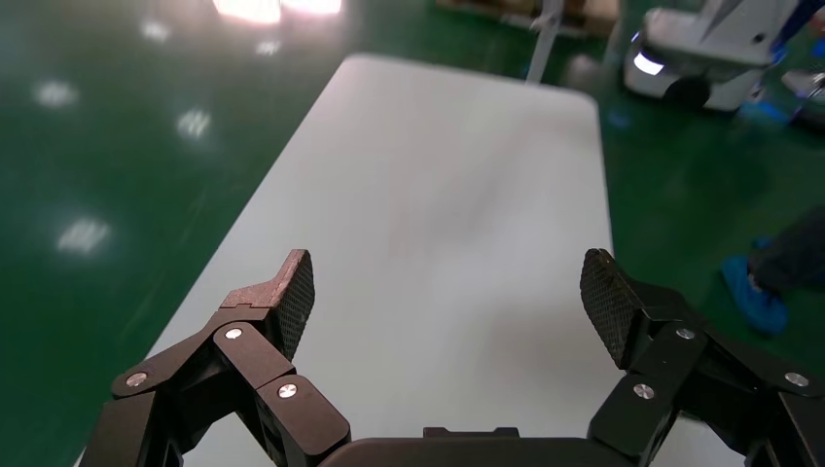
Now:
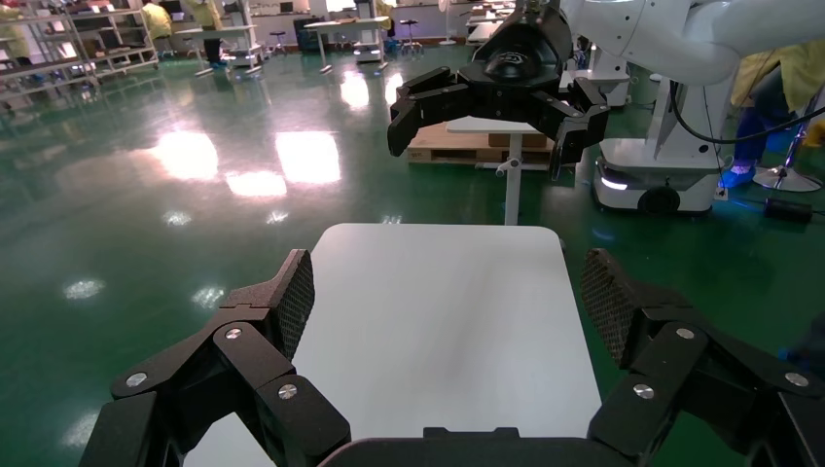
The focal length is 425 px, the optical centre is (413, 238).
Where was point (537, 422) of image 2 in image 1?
[550, 289]
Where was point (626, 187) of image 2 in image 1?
[658, 71]
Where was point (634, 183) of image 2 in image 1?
[669, 68]
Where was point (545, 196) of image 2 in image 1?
[569, 66]
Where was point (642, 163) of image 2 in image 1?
[685, 46]
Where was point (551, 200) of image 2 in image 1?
[574, 73]
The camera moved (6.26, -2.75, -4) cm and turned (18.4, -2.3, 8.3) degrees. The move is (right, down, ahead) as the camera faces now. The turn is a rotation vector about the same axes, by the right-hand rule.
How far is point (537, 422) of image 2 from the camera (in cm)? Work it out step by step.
Same point in image 1: (550, 289)
Lens distortion: small
Without the rotation = (550, 289) rotated by (-18.4, 2.3, -8.3) degrees = (600, 415)
Parallax in x = 600 - 537 = 63 px
Pixels from centre = 600 - 413 = 187 px
Depth = (focal length · move right - pixels from centre · move ahead) / parallax = (425 · 6.26 - 187 · (-4)) / 63 = (2660.5 - (-748)) / 63 = 3408.5 / 63 = 54.1 cm
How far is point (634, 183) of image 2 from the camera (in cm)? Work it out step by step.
Same point in image 1: (669, 68)
Lens distortion: small
Without the rotation = (669, 68) rotated by (-18.4, 2.3, -8.3) degrees = (654, 177)
Parallax in x = 654 - 634 = 20 px
Pixels from centre = 654 - 413 = 241 px
Depth = (focal length · move right - pixels from centre · move ahead) / parallax = (425 · 6.26 - 241 · (-4)) / 20 = (2660.5 - (-964)) / 20 = 3624.5 / 20 = 181.2 cm
